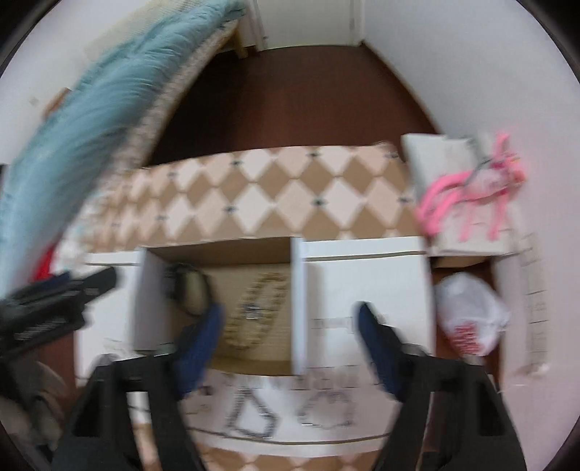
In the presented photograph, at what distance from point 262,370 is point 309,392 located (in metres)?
0.072

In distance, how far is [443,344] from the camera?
1.849 ft

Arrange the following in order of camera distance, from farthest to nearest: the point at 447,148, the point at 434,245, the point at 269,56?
the point at 269,56, the point at 447,148, the point at 434,245

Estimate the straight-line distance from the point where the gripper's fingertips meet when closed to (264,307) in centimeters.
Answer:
12.4

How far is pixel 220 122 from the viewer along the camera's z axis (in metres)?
1.052

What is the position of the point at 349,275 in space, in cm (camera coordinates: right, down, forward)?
(7.0, 3.4, 25.1)

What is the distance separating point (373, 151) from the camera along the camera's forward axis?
0.309 metres

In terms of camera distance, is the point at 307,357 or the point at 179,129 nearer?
the point at 307,357

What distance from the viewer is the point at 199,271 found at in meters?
0.256

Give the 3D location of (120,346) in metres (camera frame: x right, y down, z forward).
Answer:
(-0.258, 0.155, 0.246)

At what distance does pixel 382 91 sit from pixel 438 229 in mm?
1106

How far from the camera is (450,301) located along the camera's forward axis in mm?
529

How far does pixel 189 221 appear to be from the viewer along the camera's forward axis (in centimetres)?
30.3

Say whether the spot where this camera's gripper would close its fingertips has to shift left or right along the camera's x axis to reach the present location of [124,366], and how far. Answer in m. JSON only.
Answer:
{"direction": "left", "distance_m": 0.065}

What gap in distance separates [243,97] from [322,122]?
1.827 feet

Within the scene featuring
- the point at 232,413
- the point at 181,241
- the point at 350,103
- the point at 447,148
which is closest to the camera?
the point at 232,413

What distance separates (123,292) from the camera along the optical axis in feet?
0.908

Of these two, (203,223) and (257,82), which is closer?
(203,223)

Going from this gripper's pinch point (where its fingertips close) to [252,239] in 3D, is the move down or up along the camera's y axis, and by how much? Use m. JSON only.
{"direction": "up", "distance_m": 0.043}

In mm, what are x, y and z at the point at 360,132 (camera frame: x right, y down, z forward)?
(343, -541, 924)

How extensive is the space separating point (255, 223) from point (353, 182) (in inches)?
5.71

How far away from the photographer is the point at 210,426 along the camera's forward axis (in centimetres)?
19.9

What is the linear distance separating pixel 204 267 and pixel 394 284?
234 millimetres

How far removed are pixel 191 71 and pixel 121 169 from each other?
584 mm

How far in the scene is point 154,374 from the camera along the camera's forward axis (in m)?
0.061

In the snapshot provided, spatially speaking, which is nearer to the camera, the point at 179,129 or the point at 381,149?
the point at 381,149

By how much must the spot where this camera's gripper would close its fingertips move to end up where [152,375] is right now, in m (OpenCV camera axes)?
(-0.051, 0.010, -0.069)
